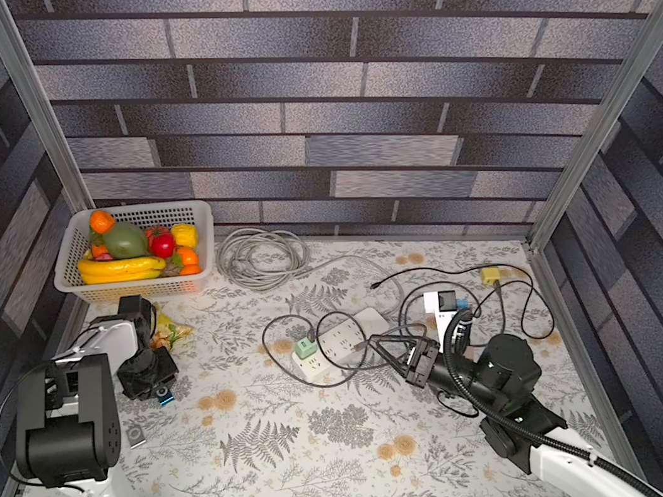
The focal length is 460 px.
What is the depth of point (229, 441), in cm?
89.2
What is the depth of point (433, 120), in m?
1.02
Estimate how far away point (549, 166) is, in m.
1.11
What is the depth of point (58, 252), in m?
1.07
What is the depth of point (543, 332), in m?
1.05
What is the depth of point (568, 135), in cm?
104.5
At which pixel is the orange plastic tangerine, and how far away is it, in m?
(103, 221), 1.107 m
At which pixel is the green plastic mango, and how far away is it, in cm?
(124, 240), 110.1 cm
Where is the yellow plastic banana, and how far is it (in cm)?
(97, 270), 107.4 cm
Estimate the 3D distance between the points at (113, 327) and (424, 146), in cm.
79.0
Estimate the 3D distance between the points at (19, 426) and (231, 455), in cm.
45.9
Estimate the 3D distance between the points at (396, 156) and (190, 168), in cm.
49.7
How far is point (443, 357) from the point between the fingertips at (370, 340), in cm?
11.3
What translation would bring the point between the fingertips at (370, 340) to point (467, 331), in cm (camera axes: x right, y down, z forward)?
14.2, -1.7, -2.6
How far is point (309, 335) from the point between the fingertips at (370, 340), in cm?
23.6
